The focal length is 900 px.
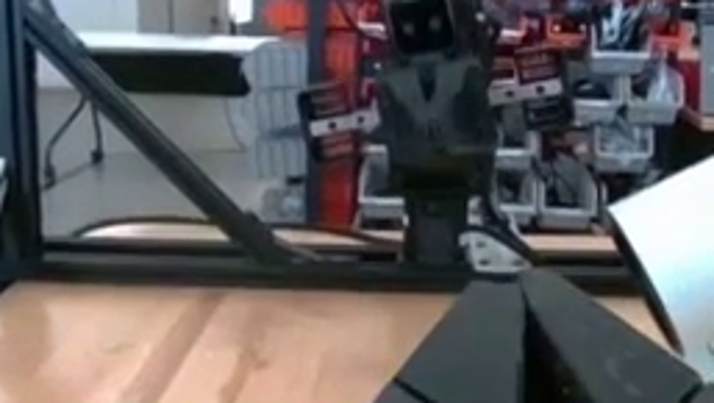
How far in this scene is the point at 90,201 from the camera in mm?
3625

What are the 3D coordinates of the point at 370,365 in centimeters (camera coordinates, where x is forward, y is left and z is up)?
(63.4, -1.1, -11.3)

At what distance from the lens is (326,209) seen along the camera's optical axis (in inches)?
104.73

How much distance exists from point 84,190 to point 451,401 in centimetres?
380.5

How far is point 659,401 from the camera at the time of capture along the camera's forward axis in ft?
0.231

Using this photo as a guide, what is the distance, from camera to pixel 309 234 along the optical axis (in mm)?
863

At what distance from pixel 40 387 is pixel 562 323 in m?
0.566

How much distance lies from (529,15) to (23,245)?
1.712 m

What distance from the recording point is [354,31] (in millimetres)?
2533

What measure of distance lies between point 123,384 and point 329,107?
22.8 cm

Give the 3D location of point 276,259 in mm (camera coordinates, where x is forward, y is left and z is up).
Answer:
(785, 67, -49)

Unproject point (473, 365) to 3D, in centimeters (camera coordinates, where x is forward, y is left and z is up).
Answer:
(7.9, -1.0, -1.4)

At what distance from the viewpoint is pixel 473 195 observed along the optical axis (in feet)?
2.537

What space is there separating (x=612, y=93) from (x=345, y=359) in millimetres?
1735

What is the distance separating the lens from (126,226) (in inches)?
35.10

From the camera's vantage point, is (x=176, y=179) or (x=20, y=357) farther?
(x=176, y=179)

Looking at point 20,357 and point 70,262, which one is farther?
point 70,262

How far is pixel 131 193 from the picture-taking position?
3582 millimetres

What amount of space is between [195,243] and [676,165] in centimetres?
177.5

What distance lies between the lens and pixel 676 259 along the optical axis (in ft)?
1.727
